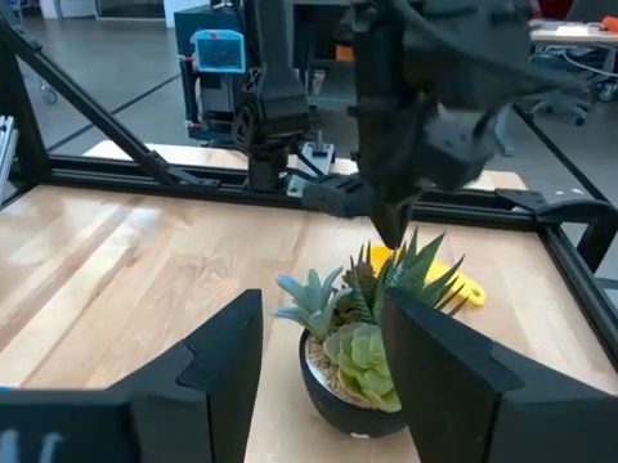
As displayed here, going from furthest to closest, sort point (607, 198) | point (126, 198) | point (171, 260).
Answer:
point (607, 198)
point (126, 198)
point (171, 260)

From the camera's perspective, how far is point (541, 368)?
67 mm

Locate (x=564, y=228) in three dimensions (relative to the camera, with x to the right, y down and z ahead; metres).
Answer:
(0.324, -0.004, 0.550)

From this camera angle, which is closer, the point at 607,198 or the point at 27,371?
the point at 27,371

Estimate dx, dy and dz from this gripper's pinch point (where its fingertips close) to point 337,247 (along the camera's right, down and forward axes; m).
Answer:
(0.031, 0.000, 0.400)

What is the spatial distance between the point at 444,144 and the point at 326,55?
10.157ft

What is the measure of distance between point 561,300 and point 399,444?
253mm

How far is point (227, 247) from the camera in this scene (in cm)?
50.1

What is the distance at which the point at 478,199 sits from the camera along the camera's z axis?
0.596m

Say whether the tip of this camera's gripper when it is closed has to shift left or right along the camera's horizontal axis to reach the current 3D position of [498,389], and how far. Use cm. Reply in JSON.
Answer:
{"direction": "right", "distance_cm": 2.4}

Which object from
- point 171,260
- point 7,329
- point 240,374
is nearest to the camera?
point 240,374

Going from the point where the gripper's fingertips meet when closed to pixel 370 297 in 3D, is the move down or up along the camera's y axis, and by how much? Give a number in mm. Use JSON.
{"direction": "down", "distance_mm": 29}

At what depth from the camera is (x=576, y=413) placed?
46 mm

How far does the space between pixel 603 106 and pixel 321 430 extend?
4649mm

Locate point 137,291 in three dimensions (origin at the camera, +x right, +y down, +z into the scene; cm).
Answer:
(-18.1, 6.3, 42.7)

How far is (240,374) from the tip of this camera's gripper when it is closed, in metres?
0.038

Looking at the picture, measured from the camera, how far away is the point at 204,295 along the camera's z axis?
0.428m

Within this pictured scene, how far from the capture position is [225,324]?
8.1 centimetres

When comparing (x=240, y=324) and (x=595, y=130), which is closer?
(x=240, y=324)

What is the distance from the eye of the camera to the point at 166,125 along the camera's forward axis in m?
3.101

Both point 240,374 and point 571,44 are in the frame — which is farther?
point 571,44

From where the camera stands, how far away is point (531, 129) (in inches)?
134.70

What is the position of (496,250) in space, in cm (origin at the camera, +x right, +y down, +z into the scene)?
(22.4, 2.2, 51.6)

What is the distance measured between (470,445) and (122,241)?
1.657 ft

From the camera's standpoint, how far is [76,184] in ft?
2.006

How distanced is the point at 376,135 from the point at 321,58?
304.5 centimetres

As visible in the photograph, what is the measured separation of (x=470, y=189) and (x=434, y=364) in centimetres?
57.9
